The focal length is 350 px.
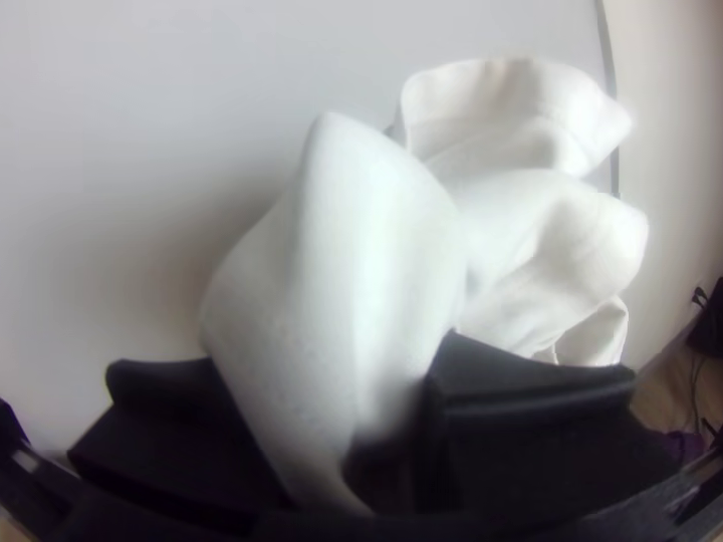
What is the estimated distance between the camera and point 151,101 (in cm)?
24.8

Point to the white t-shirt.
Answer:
(364,262)

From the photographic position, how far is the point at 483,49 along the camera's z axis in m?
0.284

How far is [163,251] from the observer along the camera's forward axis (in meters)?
0.329

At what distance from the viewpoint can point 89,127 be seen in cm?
24.1

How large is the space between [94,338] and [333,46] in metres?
0.471

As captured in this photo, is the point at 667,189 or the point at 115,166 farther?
the point at 667,189

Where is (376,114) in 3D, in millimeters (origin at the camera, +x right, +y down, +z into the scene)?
(13, -148, 304)

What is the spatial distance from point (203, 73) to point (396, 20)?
0.185 metres

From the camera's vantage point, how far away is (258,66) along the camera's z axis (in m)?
0.257

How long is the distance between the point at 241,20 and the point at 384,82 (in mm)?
147

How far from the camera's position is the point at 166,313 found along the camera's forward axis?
371 mm

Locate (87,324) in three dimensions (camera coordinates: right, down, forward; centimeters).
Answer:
(-36.8, 8.6, 35.4)

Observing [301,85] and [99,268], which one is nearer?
[301,85]

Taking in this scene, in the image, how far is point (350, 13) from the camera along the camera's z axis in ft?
0.805

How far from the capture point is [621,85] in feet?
1.066

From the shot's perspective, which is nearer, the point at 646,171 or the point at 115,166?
the point at 115,166

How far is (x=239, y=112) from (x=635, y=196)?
595 mm
